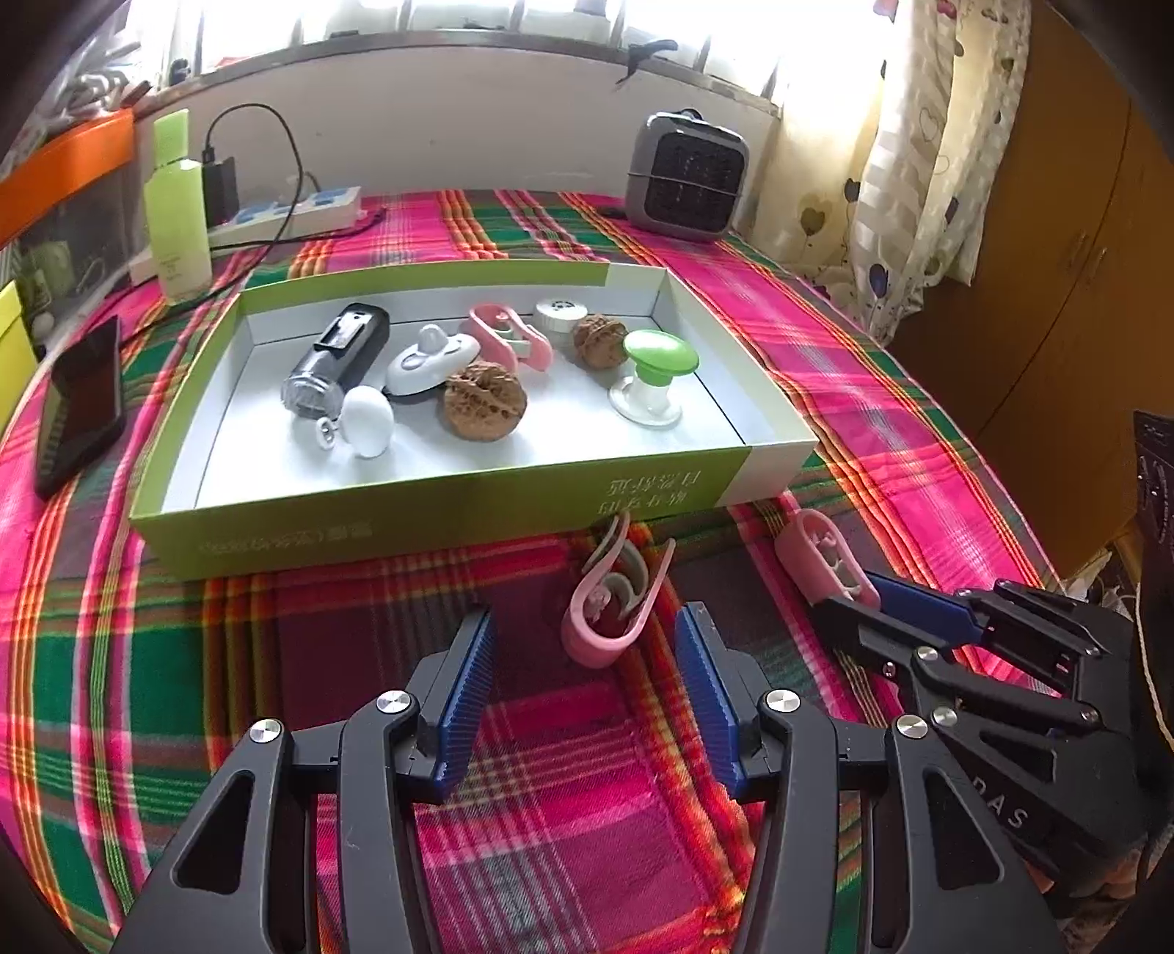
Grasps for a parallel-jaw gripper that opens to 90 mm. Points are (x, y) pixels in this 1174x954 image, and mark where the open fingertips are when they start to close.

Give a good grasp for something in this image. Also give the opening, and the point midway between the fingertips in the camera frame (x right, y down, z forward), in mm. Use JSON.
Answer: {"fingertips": [[398, 448], [560, 401]], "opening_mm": 69, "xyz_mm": [-40, -29, 169]}

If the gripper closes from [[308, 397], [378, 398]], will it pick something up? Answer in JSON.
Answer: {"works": false, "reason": "misses"}

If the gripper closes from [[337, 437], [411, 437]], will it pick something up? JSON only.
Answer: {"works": true}

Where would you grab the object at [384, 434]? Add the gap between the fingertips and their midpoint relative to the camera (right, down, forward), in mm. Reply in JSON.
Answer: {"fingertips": [[319, 457], [423, 429]], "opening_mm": 42, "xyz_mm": [-80, -21, 154]}

